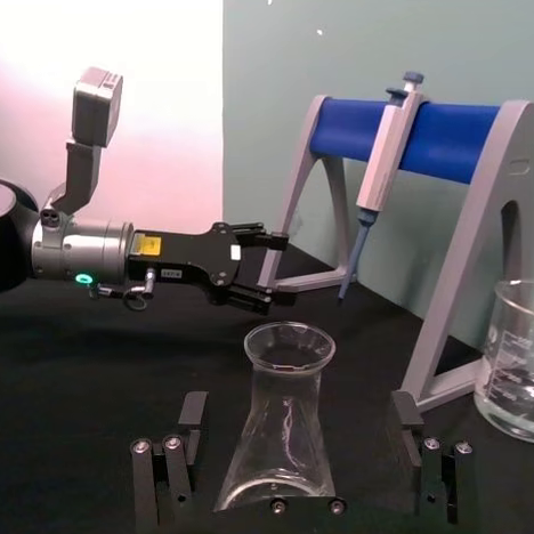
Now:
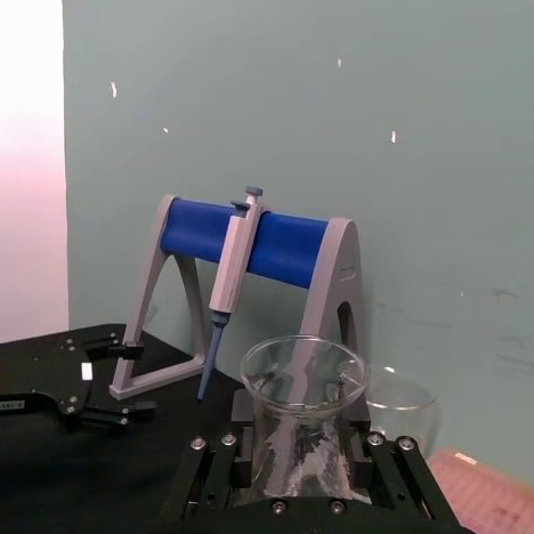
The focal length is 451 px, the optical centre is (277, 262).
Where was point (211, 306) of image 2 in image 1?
[359, 203]
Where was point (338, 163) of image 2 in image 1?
[518, 43]
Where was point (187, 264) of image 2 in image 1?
[335, 172]
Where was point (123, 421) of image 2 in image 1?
[267, 299]
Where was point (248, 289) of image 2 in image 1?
[397, 197]
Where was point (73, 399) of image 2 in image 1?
[222, 274]
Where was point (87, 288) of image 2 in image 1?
[239, 202]
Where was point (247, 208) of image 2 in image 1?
[404, 96]
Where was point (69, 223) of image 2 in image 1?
[224, 140]
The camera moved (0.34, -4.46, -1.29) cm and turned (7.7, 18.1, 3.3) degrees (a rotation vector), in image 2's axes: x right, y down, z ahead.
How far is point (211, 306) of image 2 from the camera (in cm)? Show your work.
Same point in image 1: (359, 203)
Lens distortion: small
Corrected for the turn = (359, 203) rotated by (-7.7, -18.1, -3.3) degrees = (213, 264)
Disparity in y = 264 − 306 = -42 px
Pixels from centre = 264 − 262 = 2 px
Depth = (focal length × move down − pixels from centre × move ahead) / disparity = (451 × (-4.46) − 2 × (-1.29)) / (-42) = (-2011.46 − (-2.58)) / (-42) = -2008.88 / (-42) = 47.8 cm
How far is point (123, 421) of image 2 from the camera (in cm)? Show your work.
Same point in image 1: (267, 299)
Lens distortion: small
Corrected for the turn = (267, 299) rotated by (-7.7, -18.1, -3.3) degrees = (121, 371)
Disparity in y = 371 − 421 = -50 px
Pixels from centre = 371 − 262 = 109 px
Depth = (focal length × move down − pixels from centre × move ahead) / disparity = (451 × (-4.46) − 109 × (-1.29)) / (-50) = (-2011.46 − (-140.61)) / (-50) = -1870.85 / (-50) = 37.4 cm
